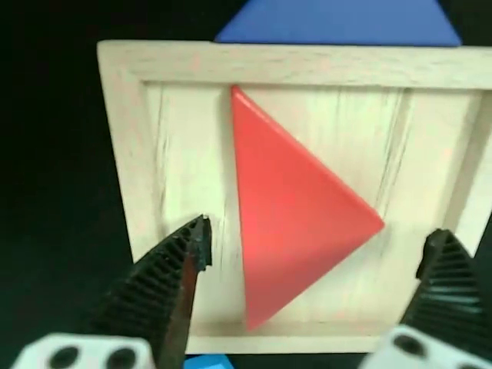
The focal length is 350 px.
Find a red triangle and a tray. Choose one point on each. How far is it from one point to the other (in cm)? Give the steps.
Red triangle: at (284, 208), depth ≈ 12.5 cm
Tray: at (123, 154), depth ≈ 11.2 cm
Offset across the image ≈ 5.6 cm
Depth offset = 12.5 - 11.2 = 1.3 cm
Straight-line distance = sqrt(offset across the image^2 + depth offset^2) = sqrt(5.6^2 + 1.3^2) = 5.7 cm
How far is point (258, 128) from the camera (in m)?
0.11
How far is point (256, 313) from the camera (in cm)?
14.5
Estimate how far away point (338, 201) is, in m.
0.12
